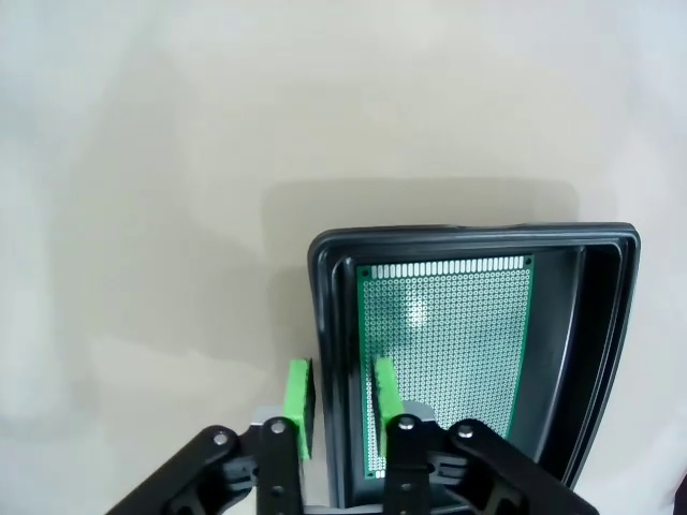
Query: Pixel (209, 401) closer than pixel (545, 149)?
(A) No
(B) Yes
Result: A
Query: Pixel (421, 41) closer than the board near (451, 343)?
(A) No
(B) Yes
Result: B
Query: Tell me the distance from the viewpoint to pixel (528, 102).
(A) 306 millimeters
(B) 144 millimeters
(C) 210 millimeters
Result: B
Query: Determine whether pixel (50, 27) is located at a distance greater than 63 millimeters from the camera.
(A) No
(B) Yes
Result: B
